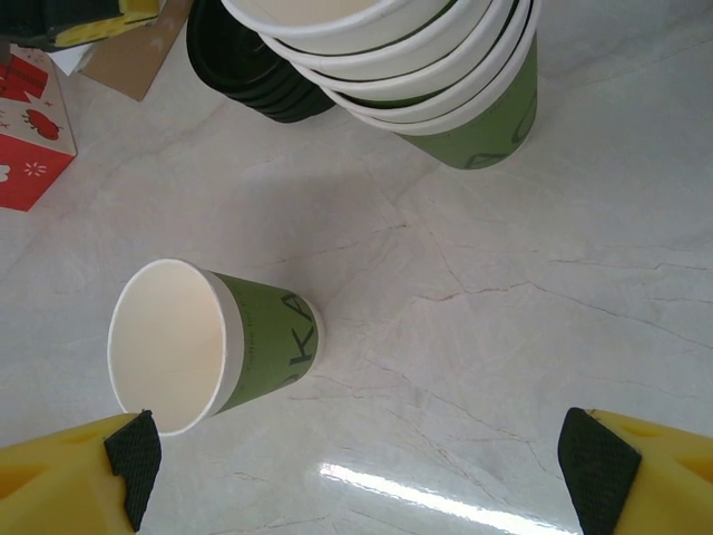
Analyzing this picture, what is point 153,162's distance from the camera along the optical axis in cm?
40.6

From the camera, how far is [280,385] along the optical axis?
0.27 meters

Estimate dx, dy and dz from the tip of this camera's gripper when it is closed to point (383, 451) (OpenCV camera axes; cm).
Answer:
(1.9, 8.0, 18.1)

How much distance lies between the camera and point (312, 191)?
1.040ft

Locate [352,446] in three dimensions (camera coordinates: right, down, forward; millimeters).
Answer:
(1, 115, 284)

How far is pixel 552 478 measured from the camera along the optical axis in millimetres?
228

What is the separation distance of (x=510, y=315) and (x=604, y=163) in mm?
95

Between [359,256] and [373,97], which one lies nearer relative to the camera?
[373,97]

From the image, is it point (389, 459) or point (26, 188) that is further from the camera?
point (26, 188)

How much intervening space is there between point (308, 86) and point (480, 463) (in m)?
0.25

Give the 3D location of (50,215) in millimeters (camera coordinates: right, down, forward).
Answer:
(-334, -59, 482)

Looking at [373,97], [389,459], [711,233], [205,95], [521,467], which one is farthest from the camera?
[205,95]

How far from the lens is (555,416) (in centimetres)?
23.0

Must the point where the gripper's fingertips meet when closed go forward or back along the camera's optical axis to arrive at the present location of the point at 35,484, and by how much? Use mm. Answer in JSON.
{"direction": "back", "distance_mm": 30}

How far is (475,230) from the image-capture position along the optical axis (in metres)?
0.26

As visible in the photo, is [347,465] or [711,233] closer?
[711,233]

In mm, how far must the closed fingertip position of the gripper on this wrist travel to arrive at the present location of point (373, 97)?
104

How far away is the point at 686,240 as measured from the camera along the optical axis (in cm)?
21.0

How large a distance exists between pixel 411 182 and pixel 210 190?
180 mm

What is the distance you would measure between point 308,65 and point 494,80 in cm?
6.3

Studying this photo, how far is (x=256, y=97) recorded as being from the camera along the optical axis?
27.4cm

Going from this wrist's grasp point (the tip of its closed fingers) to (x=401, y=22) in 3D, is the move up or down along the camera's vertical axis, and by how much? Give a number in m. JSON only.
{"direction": "up", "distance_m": 0.094}

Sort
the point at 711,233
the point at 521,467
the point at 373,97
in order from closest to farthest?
the point at 373,97, the point at 711,233, the point at 521,467

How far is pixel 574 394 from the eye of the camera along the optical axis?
0.23m

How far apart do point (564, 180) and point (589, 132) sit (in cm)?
2.8

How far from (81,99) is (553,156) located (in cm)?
48.3

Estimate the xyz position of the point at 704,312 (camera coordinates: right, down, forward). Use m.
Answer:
(0.167, 0.021, 0.204)
